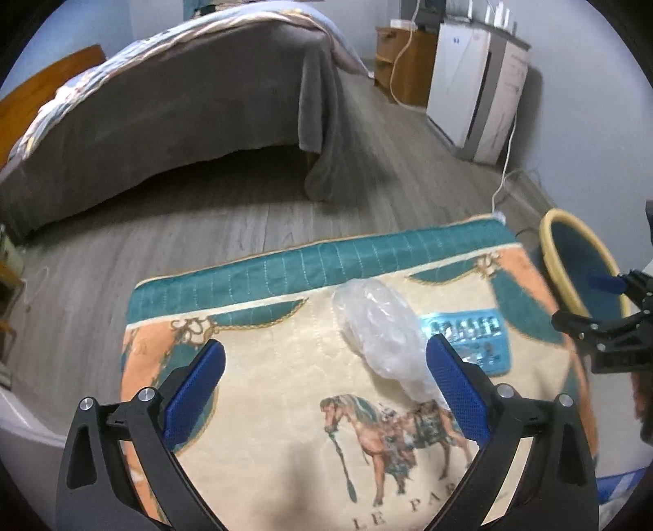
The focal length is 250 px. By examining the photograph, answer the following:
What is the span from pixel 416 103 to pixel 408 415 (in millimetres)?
1563

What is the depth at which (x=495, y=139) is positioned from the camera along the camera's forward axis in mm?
737

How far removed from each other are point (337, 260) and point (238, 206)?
50.6 cm

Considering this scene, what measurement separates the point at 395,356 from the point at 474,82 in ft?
3.118

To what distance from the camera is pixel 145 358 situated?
0.189 meters

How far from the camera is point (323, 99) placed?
18.67 inches

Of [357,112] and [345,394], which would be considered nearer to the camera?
[345,394]

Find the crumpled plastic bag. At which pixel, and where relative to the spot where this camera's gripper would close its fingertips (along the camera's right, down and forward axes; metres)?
(381, 331), offset (0.039, 0.009, 0.041)

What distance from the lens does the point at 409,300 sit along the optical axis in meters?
0.232

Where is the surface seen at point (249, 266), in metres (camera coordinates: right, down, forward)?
(-0.077, -0.003, 0.245)

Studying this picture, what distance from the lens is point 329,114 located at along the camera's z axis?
50.7cm

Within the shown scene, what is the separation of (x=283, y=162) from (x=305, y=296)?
2.202 feet

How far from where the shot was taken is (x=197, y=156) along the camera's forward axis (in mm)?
563

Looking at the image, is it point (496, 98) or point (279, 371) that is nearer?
point (279, 371)

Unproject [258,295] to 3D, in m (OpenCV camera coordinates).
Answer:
(-0.064, 0.024, 0.230)

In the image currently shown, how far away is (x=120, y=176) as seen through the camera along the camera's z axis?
0.558 m

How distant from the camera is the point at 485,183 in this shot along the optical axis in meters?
0.753

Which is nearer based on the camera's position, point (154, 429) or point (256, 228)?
point (154, 429)
